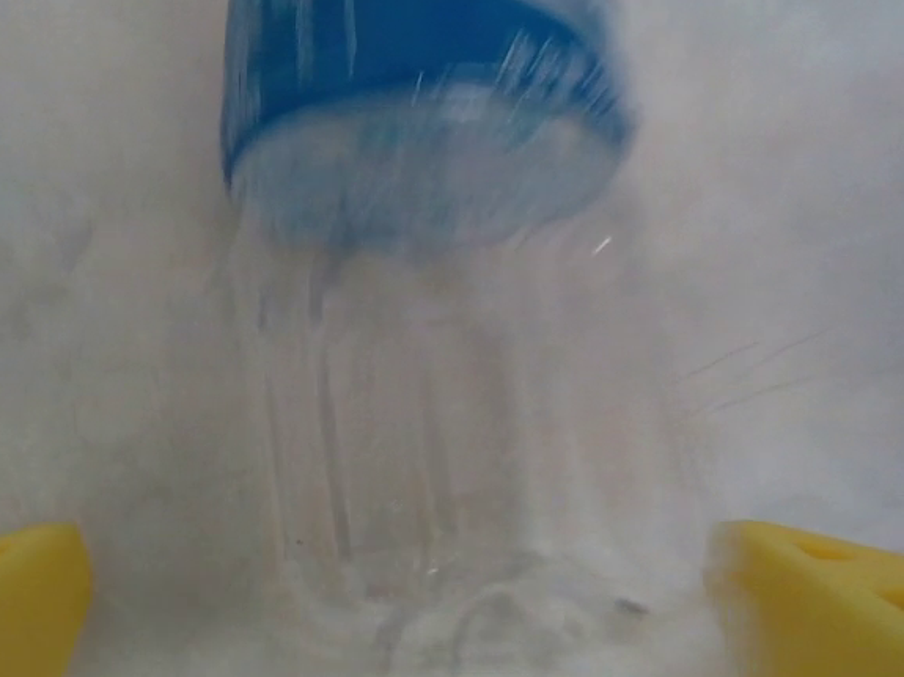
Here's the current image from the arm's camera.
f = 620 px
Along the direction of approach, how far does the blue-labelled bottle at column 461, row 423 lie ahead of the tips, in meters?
0.037 m forward.

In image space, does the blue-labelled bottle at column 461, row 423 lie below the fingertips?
No.

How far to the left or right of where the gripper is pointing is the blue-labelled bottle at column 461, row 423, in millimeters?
Maybe 14 mm to the right.

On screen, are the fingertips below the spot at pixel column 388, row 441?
Yes.

